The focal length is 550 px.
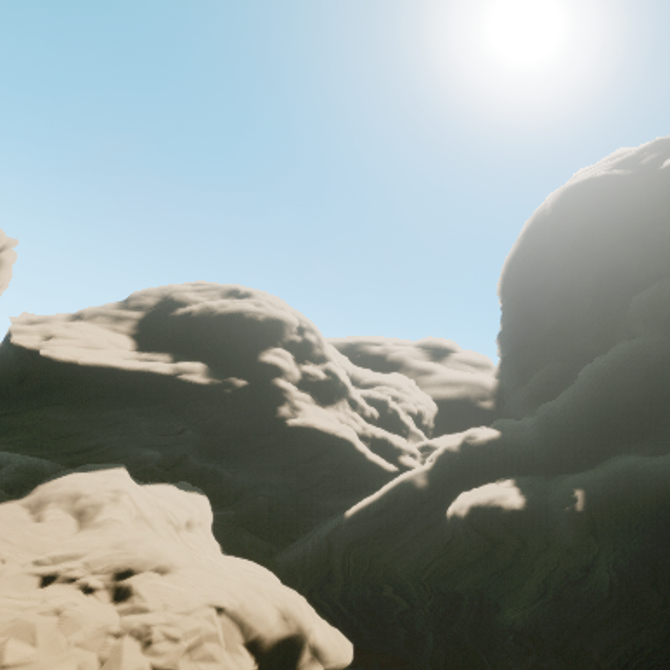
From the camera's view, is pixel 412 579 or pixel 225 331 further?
pixel 225 331

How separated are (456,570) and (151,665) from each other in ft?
65.2

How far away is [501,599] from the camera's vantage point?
28.2 meters

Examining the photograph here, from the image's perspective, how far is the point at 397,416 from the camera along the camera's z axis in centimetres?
5783

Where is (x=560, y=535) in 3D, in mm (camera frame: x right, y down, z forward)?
(12046, 10717, 28415)

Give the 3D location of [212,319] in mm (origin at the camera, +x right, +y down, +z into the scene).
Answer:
(-9254, -1131, 43701)

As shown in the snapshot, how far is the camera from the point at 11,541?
73.2 ft

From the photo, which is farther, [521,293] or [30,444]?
[521,293]

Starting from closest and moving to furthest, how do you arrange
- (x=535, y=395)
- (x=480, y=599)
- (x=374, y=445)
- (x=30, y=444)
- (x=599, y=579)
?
(x=599, y=579)
(x=480, y=599)
(x=30, y=444)
(x=374, y=445)
(x=535, y=395)

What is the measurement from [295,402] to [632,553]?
27063 millimetres

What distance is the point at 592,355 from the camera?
5319 centimetres

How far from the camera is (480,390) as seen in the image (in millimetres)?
72804

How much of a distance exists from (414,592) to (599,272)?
1579 inches

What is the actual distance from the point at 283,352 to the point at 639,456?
90.9 ft

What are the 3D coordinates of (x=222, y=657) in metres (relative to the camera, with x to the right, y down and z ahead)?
(-3.78, 11.13, 19.39)

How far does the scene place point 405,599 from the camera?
115ft

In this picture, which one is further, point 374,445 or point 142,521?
point 374,445

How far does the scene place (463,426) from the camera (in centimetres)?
7001

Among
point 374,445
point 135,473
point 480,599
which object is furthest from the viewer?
point 374,445

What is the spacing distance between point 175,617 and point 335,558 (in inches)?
841

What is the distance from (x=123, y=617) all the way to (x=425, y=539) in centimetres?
2123

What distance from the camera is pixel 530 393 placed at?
56028 millimetres

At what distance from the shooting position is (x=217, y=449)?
136ft
